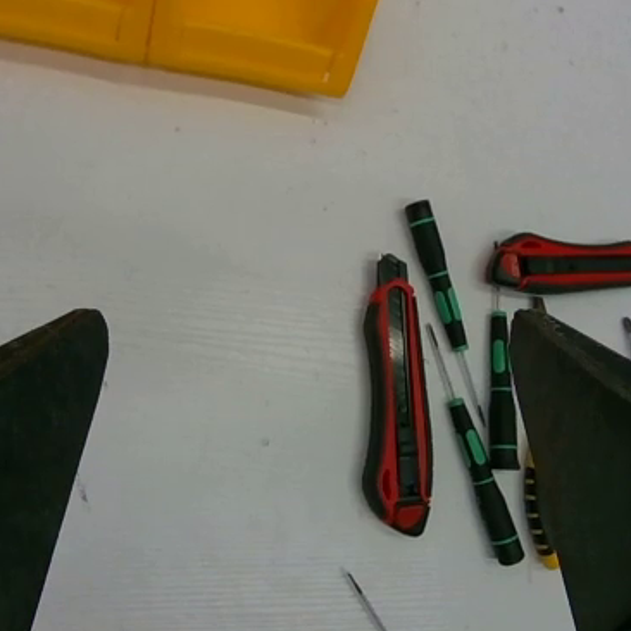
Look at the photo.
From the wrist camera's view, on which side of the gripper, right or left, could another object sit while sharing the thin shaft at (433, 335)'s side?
Right.

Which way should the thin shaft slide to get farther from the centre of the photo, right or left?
Right.

